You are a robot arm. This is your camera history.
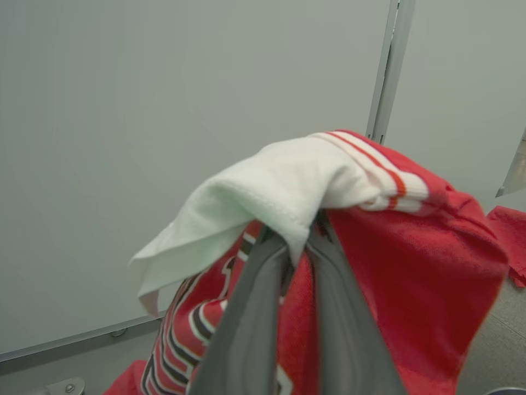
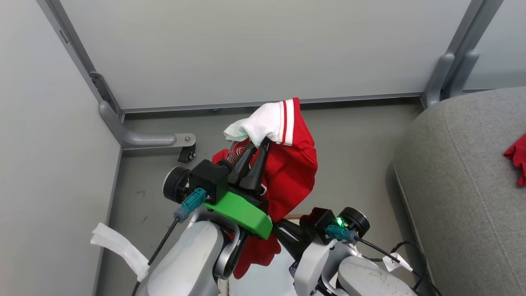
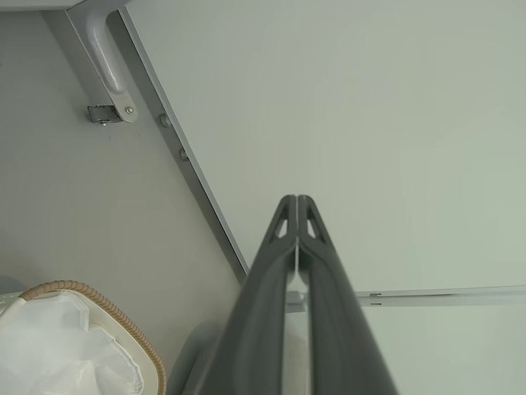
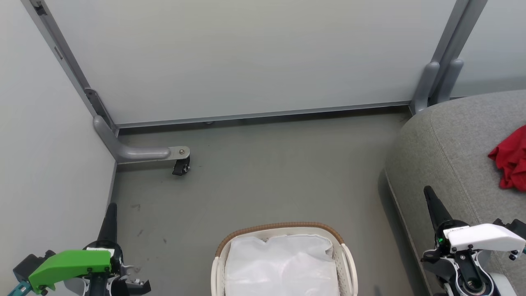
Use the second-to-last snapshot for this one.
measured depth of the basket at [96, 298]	36 centimetres
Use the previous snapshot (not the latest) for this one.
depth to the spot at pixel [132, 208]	61 centimetres
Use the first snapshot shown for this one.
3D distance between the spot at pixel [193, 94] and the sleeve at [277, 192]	47 centimetres
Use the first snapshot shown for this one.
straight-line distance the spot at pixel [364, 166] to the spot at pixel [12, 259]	62 centimetres
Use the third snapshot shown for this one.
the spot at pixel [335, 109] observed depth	54 centimetres
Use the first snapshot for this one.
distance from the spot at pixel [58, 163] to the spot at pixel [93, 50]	19 centimetres
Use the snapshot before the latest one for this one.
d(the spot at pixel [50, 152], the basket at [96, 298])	27 centimetres
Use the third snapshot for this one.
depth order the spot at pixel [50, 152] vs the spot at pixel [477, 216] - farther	the spot at pixel [477, 216]
